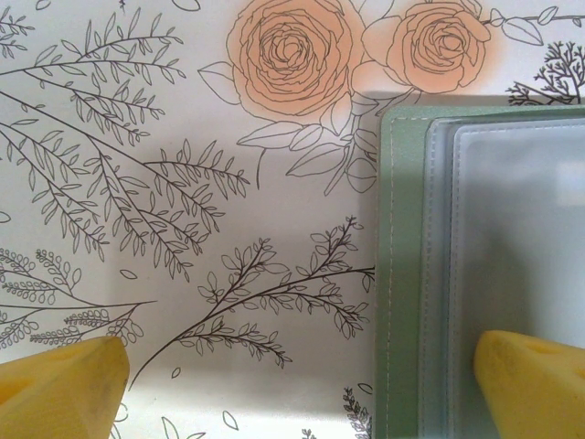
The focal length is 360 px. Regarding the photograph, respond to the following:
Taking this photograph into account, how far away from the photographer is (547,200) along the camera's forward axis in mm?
91

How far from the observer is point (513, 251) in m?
0.09

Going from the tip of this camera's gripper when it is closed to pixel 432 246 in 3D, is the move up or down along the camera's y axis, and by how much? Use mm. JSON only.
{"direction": "up", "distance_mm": 28}

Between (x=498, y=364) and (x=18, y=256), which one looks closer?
(x=498, y=364)

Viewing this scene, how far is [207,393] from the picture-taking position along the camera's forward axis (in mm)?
109

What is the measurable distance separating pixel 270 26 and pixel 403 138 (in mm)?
52

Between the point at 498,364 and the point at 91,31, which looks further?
the point at 91,31

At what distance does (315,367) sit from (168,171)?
7.4 cm

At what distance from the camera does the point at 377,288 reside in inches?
3.86

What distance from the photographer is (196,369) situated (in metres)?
0.11

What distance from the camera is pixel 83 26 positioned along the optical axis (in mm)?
109

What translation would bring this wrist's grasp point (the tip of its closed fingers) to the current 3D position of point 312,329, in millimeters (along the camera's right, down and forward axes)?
(3, -2, 12)

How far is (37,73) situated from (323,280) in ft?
0.36

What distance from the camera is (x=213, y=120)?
107 millimetres

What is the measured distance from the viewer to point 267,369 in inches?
4.22

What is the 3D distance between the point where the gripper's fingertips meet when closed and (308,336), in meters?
0.01

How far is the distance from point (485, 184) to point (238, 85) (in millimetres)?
74

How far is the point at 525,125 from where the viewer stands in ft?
0.29

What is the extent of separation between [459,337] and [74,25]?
0.15 meters

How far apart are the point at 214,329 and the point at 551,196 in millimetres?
101

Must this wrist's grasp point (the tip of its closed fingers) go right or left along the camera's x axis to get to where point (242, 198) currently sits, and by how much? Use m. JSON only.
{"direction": "left", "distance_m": 0.018}

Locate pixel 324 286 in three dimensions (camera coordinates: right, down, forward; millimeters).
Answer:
(8, 20, 105)

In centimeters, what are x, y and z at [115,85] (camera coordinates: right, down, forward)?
(-5.6, -4.2, 10.9)

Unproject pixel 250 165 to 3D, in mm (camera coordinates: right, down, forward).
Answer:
(-13, -16, 106)
